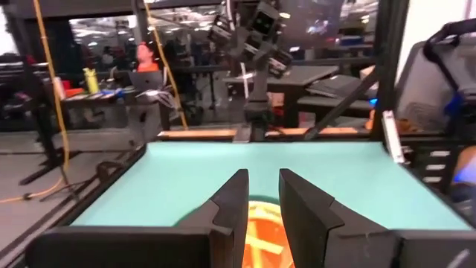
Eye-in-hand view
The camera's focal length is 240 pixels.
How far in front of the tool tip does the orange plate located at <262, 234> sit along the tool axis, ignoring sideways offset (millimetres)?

209 millimetres

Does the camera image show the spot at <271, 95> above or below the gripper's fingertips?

above

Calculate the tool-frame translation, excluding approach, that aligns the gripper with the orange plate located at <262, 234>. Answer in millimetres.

right: 24 millimetres, then down: 221 millimetres

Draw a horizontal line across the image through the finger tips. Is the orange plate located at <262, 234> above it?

no

